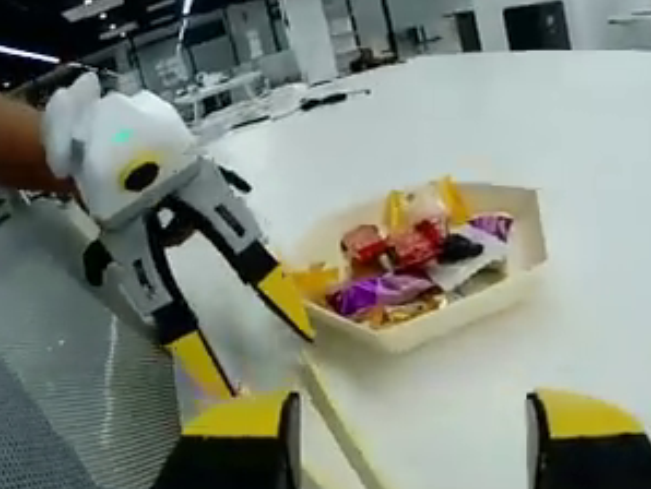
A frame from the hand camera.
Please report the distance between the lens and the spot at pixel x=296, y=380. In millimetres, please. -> 290 mm.
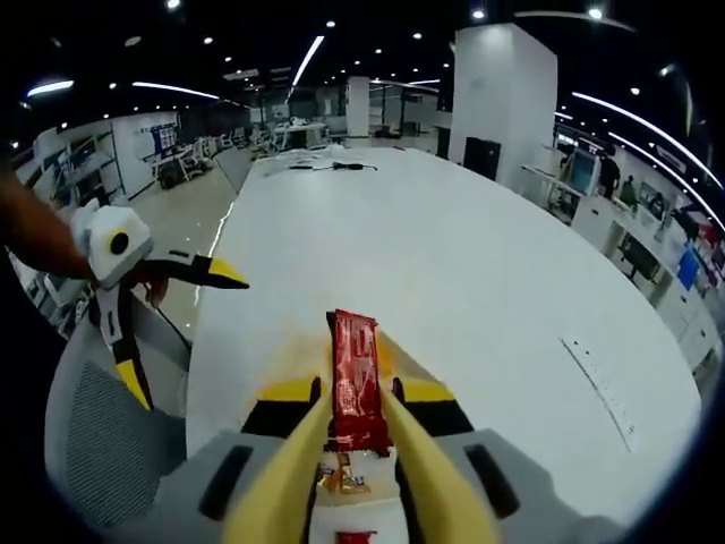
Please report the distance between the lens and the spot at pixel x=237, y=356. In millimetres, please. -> 285 mm.
